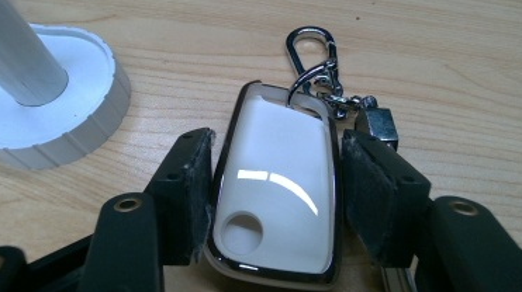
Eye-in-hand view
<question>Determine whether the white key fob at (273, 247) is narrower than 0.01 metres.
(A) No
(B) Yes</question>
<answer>A</answer>
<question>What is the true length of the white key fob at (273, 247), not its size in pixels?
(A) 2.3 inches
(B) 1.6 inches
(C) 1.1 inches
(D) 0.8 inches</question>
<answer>A</answer>
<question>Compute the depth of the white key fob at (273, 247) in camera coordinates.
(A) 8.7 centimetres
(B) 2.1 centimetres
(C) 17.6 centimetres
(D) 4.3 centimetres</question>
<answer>A</answer>
